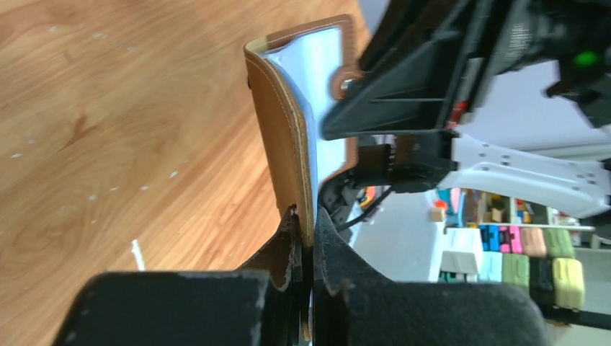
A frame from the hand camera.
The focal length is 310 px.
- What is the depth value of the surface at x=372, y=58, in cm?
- Roughly 19.0 centimetres.
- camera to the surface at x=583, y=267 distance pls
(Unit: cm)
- Roughly 352.0 centimetres.
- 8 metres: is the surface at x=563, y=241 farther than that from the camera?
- No.
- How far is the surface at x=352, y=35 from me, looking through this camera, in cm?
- Roughly 17.8 centimetres.
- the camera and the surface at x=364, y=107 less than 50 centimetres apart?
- Yes.
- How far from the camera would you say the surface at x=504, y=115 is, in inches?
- Roughly 25.3 inches.
